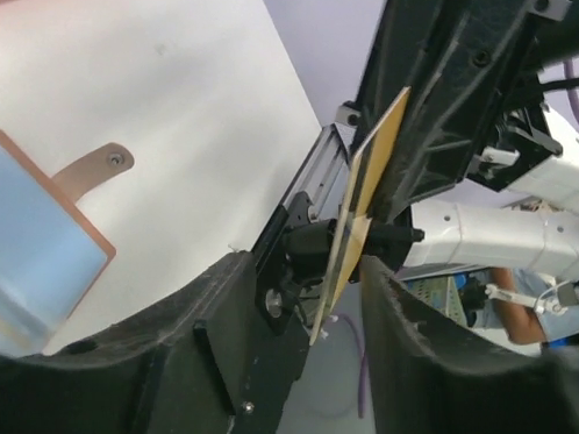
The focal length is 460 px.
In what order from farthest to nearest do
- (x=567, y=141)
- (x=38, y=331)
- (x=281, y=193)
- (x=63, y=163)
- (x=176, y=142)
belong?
(x=281, y=193) > (x=176, y=142) > (x=567, y=141) > (x=63, y=163) > (x=38, y=331)

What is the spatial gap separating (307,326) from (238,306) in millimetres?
420

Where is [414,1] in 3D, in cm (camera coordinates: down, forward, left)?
(-9.1, 18.8, -5.3)

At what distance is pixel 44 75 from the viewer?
30.8cm

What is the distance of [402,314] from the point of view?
90 mm

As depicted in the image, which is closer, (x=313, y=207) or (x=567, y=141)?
(x=567, y=141)

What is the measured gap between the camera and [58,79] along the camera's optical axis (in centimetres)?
31.7

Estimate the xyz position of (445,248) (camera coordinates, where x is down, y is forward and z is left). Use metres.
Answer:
(0.031, 0.435, -0.153)

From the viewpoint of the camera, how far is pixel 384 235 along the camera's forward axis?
424 mm

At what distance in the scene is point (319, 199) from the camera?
642 millimetres

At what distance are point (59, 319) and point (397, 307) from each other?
0.784ft

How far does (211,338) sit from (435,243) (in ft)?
1.232

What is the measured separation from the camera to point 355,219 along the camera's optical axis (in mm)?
171

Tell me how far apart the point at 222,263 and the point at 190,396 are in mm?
57

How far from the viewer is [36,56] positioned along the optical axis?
0.306 metres

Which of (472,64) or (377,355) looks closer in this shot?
(377,355)

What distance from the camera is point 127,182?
0.347m

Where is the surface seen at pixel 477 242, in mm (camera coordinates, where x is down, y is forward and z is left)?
(25, 432, -183)

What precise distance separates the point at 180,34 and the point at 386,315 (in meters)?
0.430

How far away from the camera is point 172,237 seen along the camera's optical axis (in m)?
0.375

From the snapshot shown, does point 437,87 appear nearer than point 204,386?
No

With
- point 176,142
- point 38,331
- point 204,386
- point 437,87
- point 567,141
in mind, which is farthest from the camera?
point 176,142

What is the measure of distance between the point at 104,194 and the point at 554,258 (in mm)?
409
